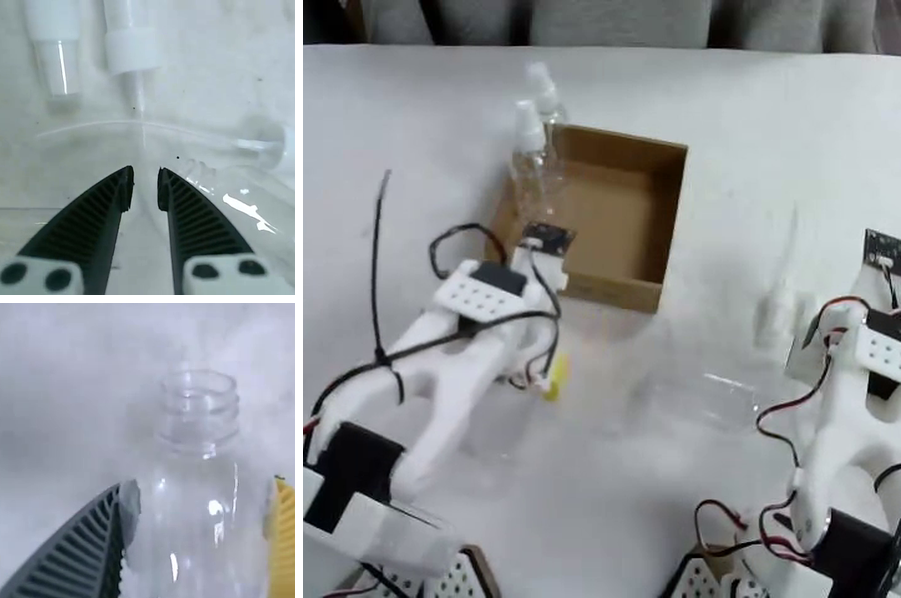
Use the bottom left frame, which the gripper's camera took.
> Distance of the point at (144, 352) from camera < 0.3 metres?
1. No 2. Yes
2. Yes
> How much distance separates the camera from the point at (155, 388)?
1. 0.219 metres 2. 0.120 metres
2. 0.120 metres
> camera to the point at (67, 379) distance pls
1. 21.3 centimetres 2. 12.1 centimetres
2. 12.1 centimetres
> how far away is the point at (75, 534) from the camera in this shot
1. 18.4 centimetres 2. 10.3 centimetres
2. 10.3 centimetres
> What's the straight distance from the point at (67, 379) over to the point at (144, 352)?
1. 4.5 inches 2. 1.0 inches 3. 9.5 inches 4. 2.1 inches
2. 1.0 inches
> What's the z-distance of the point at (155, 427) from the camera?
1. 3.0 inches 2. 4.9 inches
2. 4.9 inches
